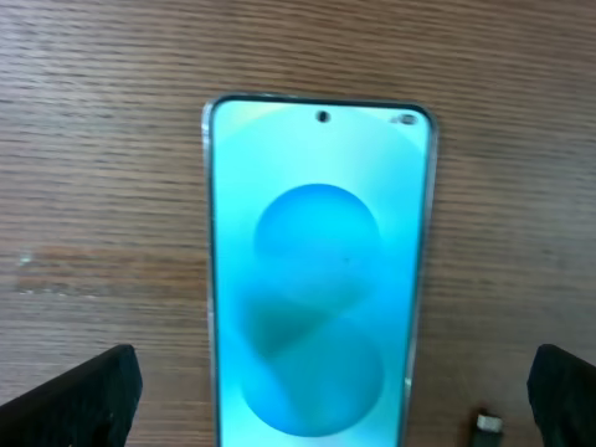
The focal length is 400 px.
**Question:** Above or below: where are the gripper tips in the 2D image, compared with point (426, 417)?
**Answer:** above

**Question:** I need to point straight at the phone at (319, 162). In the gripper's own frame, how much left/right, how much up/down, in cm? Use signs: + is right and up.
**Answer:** [-0.5, 3.2]

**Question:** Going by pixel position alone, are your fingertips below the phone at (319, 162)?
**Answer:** yes

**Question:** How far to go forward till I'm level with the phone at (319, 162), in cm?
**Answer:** 5.8

